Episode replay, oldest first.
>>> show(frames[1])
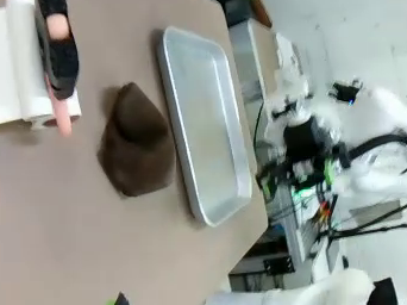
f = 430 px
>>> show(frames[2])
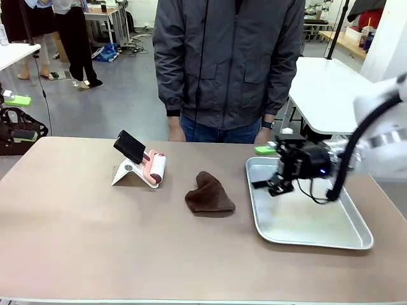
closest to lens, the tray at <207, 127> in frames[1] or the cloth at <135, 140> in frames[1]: cloth
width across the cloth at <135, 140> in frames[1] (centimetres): 10
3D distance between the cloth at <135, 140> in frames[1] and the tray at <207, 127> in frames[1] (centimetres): 31
